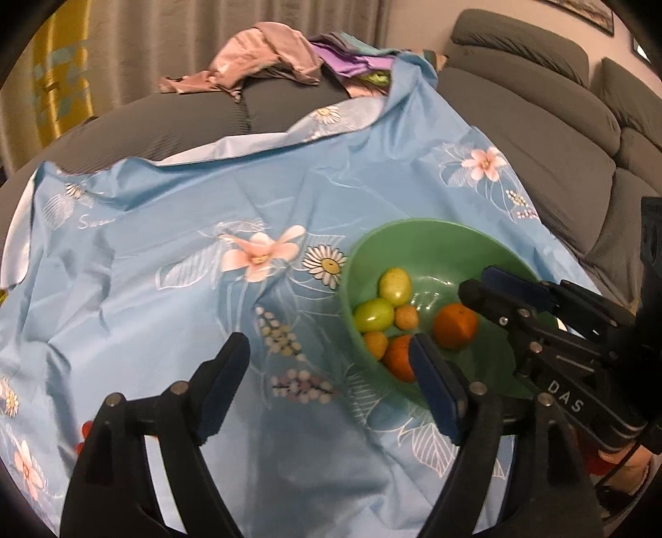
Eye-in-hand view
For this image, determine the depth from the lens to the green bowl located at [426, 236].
About 260 millimetres.

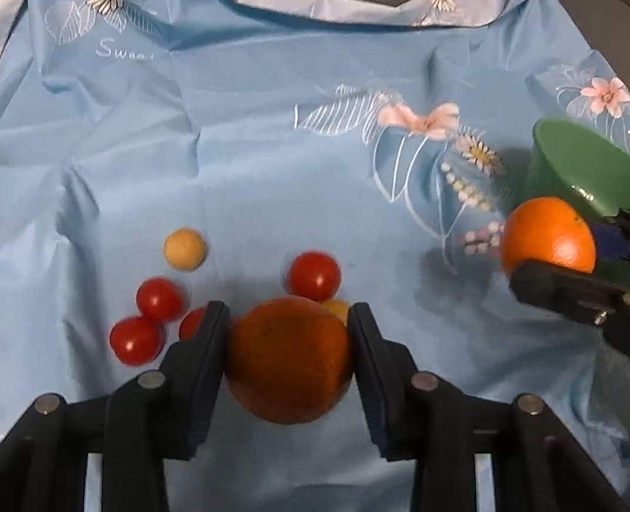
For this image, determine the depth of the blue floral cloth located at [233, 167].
About 272 millimetres.

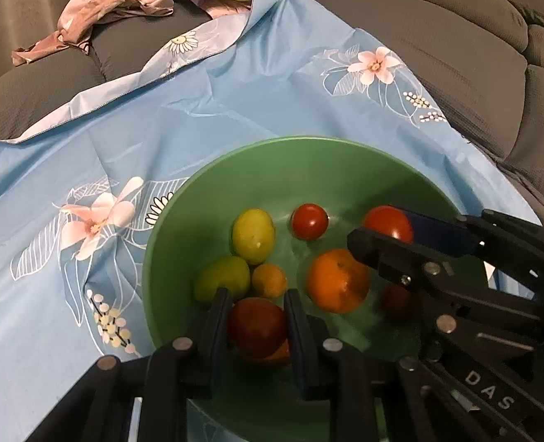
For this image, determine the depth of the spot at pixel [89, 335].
About 155 millimetres.

